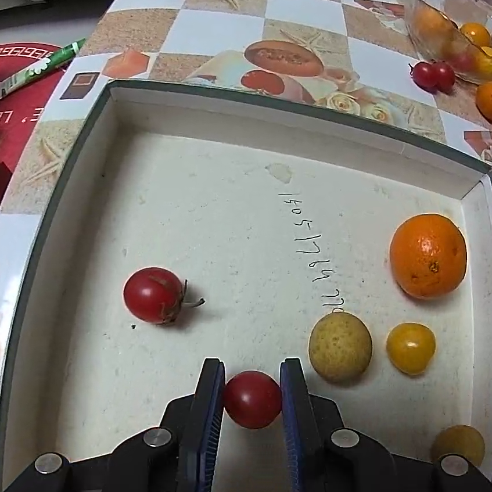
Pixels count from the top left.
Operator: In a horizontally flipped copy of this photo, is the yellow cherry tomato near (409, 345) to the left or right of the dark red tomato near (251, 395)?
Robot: left
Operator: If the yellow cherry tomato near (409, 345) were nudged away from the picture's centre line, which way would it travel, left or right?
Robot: right
